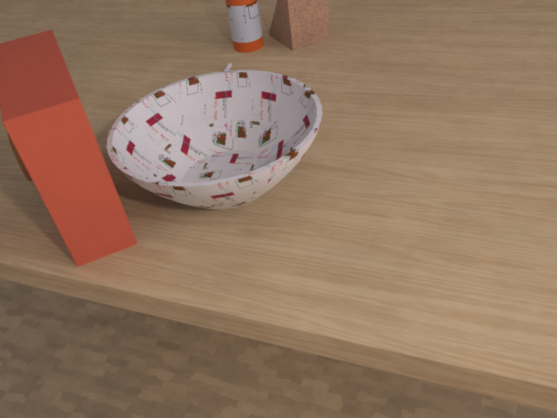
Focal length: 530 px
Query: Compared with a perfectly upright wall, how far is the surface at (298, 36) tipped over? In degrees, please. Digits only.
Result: 0
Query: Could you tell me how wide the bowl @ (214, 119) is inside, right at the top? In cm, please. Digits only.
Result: 18.9
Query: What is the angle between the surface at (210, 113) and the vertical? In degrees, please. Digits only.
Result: 39
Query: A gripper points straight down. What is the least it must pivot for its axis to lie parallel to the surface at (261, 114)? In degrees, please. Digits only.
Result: 39
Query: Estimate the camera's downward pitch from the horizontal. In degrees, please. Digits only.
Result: 40
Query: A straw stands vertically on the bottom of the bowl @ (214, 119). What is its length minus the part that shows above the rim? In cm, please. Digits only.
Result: 6.5
